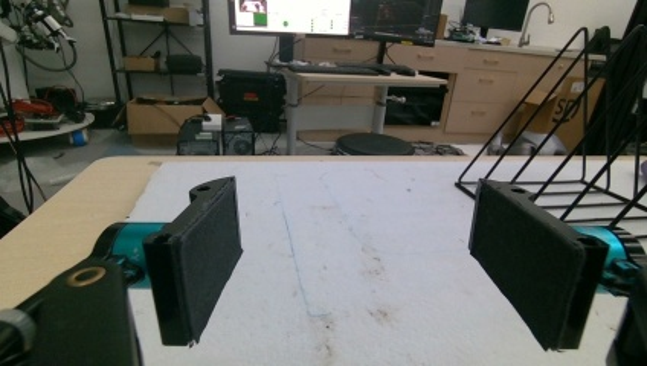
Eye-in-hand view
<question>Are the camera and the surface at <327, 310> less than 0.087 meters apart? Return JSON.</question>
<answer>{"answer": false}</answer>
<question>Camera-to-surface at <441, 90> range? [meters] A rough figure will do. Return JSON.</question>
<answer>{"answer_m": 2.9}</answer>
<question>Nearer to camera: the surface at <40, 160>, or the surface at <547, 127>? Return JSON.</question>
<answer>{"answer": "surface at <40, 160>"}</answer>
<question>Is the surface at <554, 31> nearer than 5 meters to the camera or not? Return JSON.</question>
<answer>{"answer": true}</answer>
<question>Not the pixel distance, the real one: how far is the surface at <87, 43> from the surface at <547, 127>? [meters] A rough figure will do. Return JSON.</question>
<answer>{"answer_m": 3.9}</answer>
